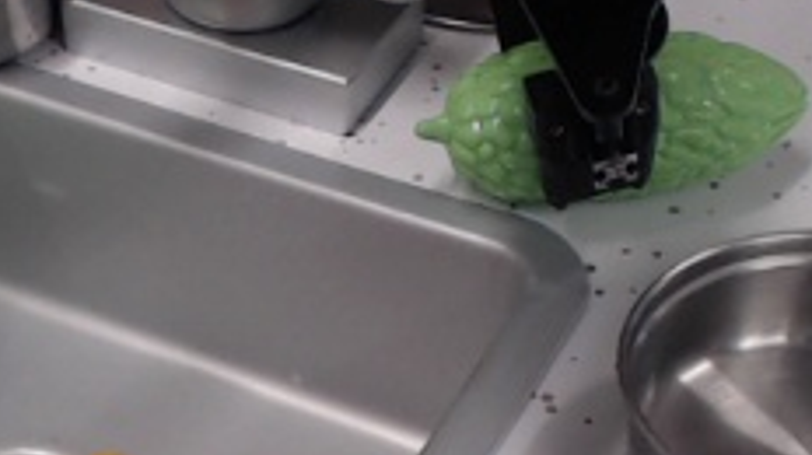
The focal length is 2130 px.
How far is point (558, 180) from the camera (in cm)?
51.2
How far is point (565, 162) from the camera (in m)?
0.504
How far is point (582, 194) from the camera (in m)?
0.532
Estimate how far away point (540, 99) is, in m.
0.491
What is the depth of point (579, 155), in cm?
50.2
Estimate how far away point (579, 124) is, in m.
0.492
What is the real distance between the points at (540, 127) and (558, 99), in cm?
0.8
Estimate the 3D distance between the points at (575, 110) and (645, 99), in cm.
1.6
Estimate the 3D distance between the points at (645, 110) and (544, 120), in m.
0.024
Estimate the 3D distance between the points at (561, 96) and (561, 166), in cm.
2.1
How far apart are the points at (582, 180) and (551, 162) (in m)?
0.026
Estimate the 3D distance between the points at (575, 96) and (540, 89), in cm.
1.0
